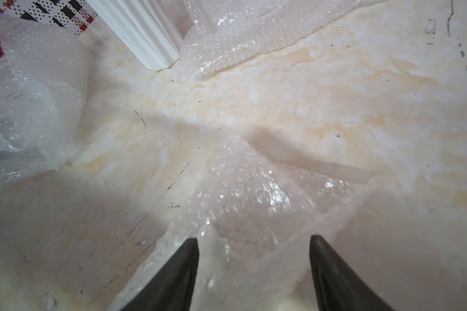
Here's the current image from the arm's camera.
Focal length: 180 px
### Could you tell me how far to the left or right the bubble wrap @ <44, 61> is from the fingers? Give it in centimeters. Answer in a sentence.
Laterally, the bubble wrap @ <44, 61> lies away from the gripper tips by 33.8 centimeters left.

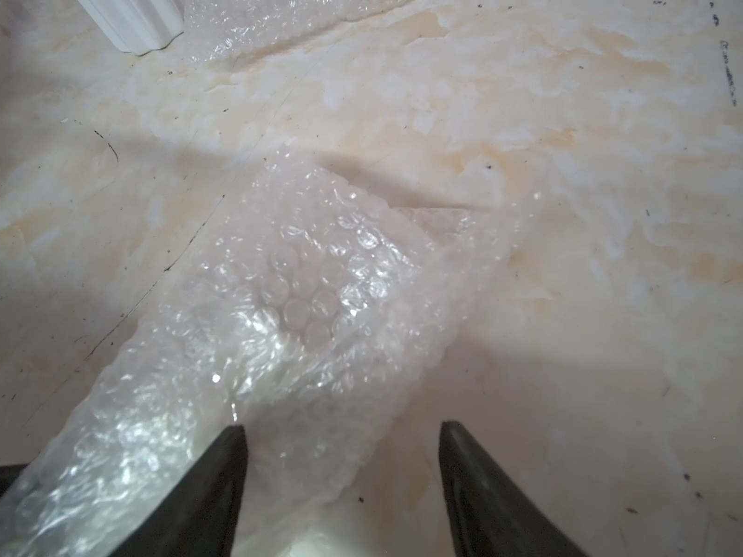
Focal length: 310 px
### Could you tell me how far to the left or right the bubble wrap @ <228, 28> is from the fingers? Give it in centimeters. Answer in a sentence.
Laterally, the bubble wrap @ <228, 28> lies away from the gripper tips by 8.6 centimeters left.

